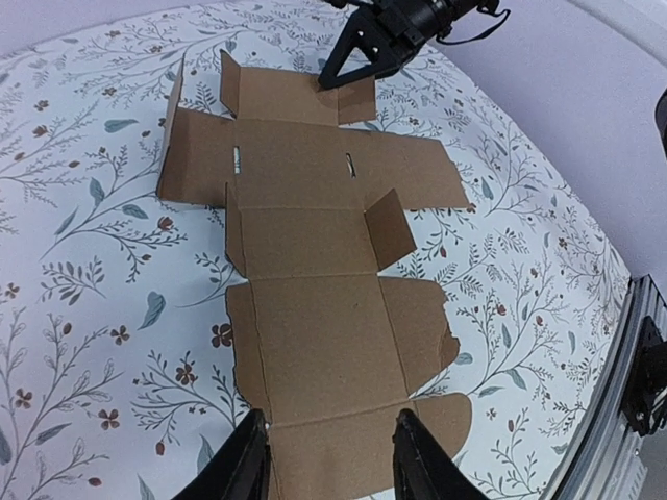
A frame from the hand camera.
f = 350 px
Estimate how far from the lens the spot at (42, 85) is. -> Roughly 262 millimetres.
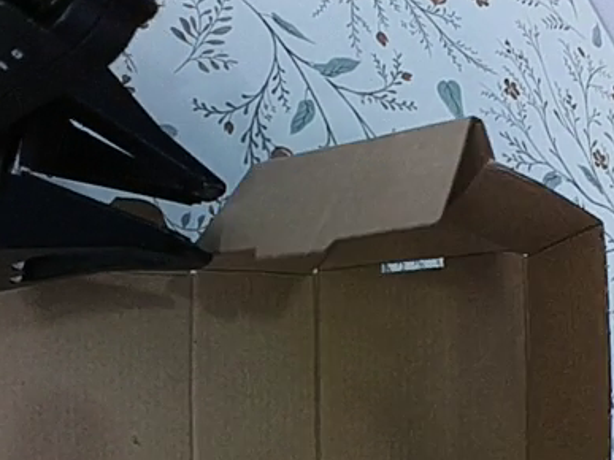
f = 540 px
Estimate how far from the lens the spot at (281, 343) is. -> Roughly 248 millimetres.
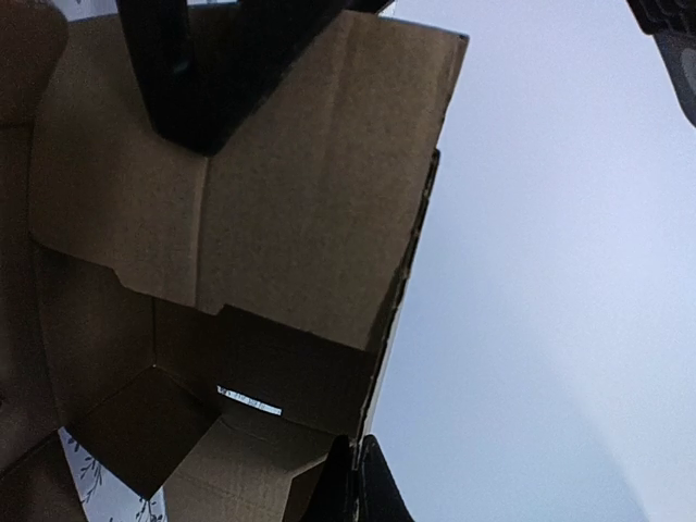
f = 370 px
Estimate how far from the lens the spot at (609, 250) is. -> Roughly 467 millimetres.
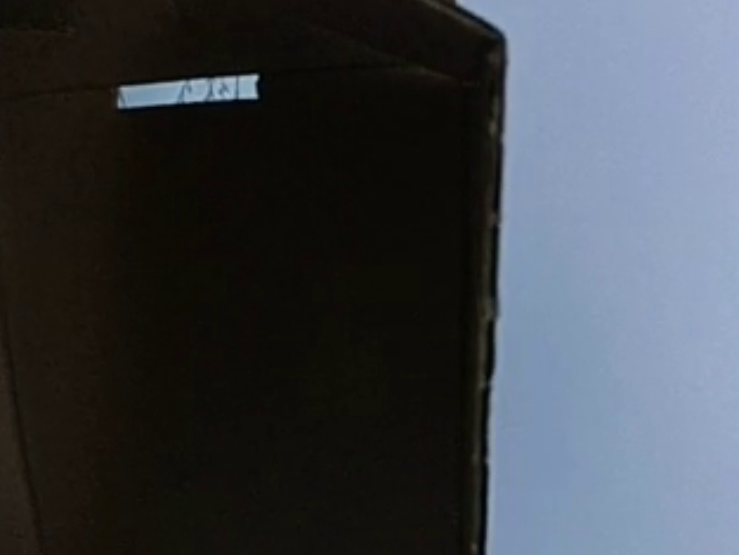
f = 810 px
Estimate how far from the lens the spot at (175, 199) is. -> Roughly 152 millimetres.
